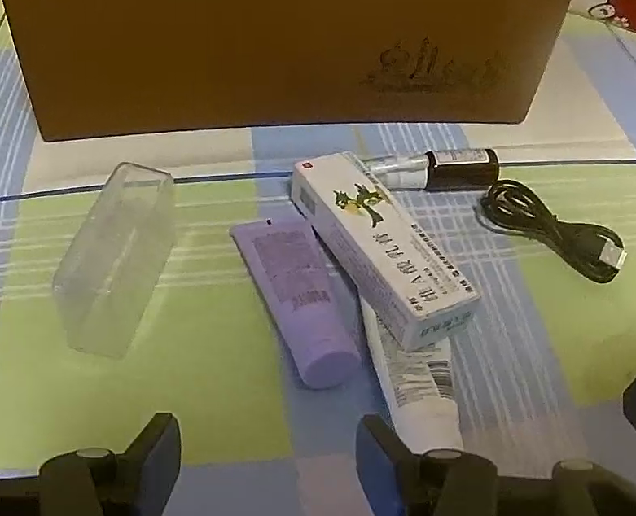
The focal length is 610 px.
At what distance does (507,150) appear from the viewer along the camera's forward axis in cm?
40.7

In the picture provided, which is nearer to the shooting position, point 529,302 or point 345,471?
point 345,471

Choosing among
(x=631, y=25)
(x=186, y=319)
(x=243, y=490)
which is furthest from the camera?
(x=631, y=25)

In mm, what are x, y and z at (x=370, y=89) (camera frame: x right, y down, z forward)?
(35, -109, 380)

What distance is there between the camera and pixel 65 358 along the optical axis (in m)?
0.280

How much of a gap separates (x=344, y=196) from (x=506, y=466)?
6.40 inches

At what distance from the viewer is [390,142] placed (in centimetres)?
39.6

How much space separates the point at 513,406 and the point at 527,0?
0.238 m

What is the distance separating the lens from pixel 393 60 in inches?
14.27

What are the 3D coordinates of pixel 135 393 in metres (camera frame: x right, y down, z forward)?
(-0.086, 0.064, 0.274)

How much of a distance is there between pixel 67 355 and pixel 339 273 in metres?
0.150

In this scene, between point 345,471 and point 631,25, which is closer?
point 345,471

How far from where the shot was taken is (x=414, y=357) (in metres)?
0.284

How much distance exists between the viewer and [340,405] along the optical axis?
28.1 centimetres

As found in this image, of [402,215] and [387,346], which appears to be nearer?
[387,346]

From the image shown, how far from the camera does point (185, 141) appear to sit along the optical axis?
381 millimetres

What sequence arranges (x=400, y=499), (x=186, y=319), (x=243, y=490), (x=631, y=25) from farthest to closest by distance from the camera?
(x=631, y=25) → (x=186, y=319) → (x=243, y=490) → (x=400, y=499)

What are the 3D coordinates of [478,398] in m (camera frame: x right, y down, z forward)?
(0.081, 0.069, 0.289)

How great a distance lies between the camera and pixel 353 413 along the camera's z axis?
279mm

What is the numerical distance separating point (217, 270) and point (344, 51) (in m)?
0.152

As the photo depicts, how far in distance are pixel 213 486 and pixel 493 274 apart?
194 millimetres

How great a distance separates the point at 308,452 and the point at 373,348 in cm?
5.9

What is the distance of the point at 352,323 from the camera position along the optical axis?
1.018 feet
